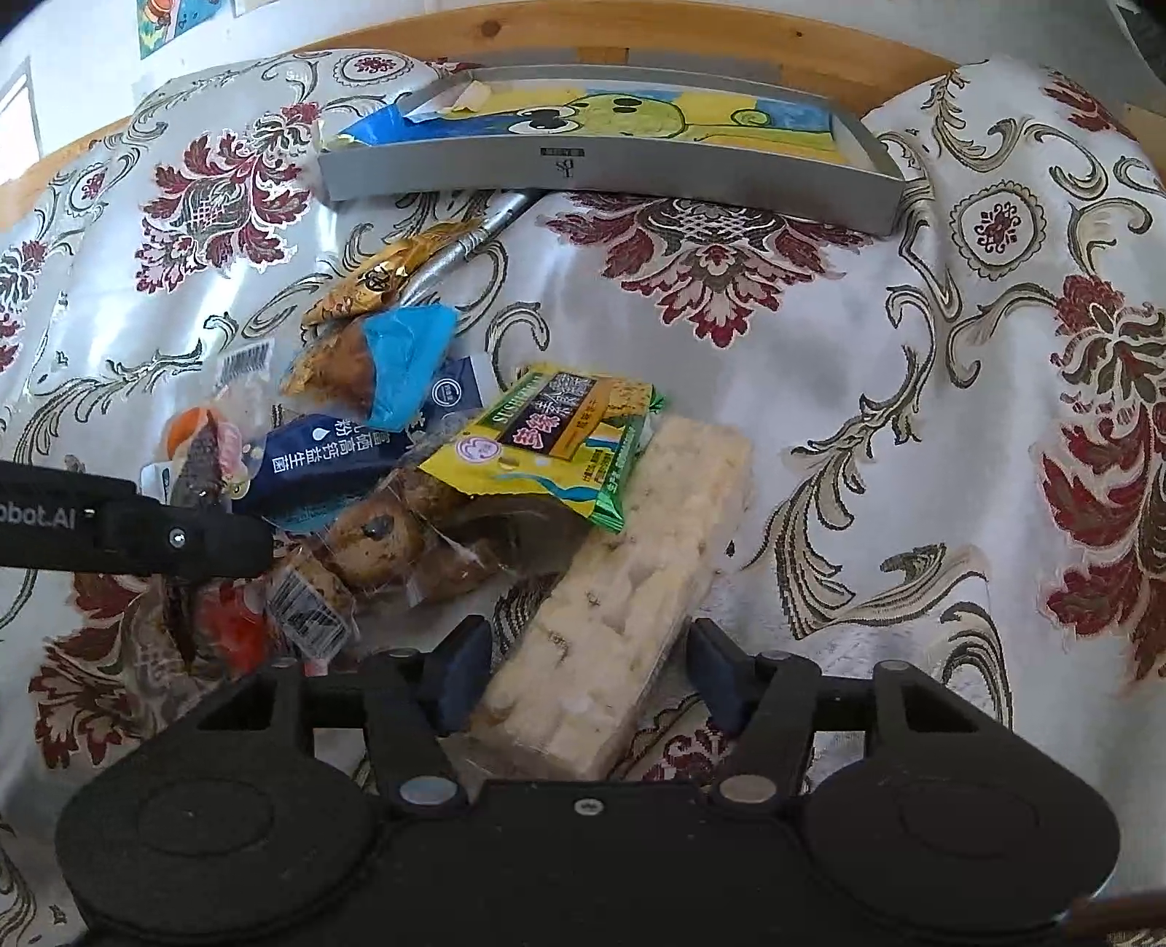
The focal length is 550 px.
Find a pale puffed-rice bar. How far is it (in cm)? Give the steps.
Location: (627, 591)
Endpoints: (565, 574), (678, 634)
Apparent span = sqrt((678 - 565)^2 + (634 - 574)^2) = 128 px
Real span: about 3.3 cm
Depth = focal length * real span / apparent span = 550 * 3.3 / 128 = 14.2 cm
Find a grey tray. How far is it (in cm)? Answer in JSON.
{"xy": [613, 175], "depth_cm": 25.6}
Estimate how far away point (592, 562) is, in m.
0.143
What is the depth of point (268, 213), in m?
0.293
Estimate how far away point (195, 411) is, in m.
0.208
